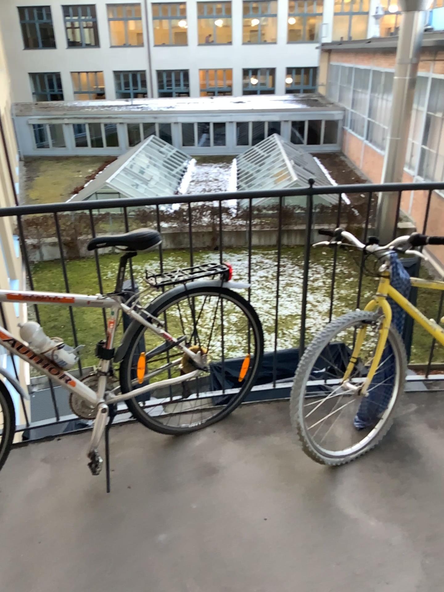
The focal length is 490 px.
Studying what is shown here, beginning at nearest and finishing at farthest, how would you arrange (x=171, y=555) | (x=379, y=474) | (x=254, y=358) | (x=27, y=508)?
(x=171, y=555), (x=27, y=508), (x=379, y=474), (x=254, y=358)

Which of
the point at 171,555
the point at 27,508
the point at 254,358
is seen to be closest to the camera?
the point at 171,555

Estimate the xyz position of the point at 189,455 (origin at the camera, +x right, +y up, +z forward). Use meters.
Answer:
(-0.13, -0.69, 2.04)

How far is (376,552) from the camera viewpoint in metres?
1.64

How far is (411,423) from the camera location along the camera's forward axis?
219cm

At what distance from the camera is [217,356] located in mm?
2205

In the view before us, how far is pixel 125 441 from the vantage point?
212 centimetres

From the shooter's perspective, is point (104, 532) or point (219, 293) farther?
point (219, 293)

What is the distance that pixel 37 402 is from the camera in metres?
2.12

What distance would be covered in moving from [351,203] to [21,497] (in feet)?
5.80

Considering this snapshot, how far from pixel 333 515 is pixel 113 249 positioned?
1.27m

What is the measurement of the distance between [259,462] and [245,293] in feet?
2.31

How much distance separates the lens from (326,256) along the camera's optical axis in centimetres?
226

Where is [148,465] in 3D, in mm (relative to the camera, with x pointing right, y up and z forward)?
(-298, -715, 1991)

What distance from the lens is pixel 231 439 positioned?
6.95ft

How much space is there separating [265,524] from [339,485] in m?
0.35

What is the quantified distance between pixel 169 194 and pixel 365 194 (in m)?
0.82

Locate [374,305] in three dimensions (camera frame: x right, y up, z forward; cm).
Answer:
(64, -7, 205)

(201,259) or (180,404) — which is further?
(180,404)

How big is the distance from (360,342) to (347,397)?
24cm

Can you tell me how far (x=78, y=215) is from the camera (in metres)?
1.83

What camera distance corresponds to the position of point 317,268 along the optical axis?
2248 millimetres

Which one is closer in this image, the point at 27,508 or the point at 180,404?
the point at 27,508
